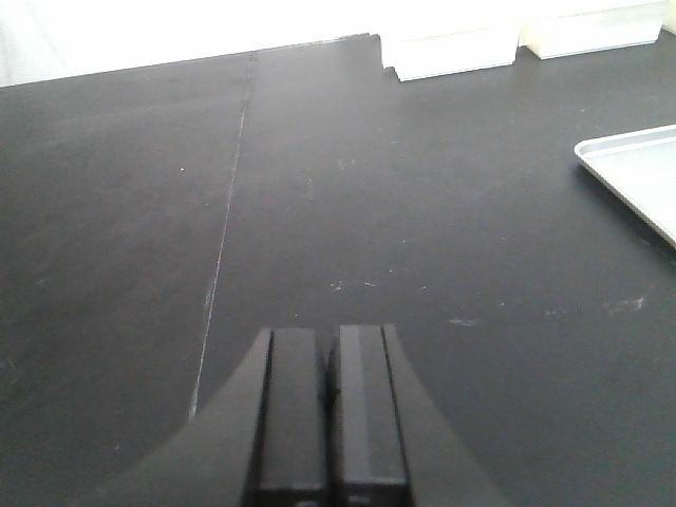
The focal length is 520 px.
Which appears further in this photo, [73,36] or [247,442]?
[73,36]

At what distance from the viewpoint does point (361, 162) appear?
1.486ft

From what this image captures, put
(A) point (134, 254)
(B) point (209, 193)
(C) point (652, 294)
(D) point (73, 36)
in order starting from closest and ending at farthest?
(C) point (652, 294)
(A) point (134, 254)
(B) point (209, 193)
(D) point (73, 36)

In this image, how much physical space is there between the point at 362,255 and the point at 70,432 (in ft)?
0.643

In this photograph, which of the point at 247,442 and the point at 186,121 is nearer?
the point at 247,442

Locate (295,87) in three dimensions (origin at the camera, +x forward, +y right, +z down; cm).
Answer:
(62.3, -3.8, -17.2)

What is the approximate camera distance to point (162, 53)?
0.759 meters

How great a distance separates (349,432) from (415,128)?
1.440ft

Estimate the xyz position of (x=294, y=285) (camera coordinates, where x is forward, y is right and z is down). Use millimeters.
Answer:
(335, -21, 35)

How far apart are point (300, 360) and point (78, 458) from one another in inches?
8.31

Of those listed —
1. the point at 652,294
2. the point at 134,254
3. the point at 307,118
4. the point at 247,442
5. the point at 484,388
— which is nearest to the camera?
the point at 247,442

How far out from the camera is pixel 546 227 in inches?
13.67

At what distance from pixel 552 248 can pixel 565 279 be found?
1.11 inches

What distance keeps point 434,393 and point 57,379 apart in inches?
8.25

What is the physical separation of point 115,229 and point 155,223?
0.106 feet

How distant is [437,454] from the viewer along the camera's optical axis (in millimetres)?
75

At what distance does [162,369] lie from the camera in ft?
0.966

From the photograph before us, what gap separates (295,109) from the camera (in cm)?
56.9

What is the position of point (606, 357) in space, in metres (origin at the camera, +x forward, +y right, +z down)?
(0.262, 0.139, 0.063)

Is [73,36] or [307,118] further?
[73,36]

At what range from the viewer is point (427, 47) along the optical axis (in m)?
0.557

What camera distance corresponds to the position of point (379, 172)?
1.428 ft

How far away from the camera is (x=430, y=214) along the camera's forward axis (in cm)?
37.8
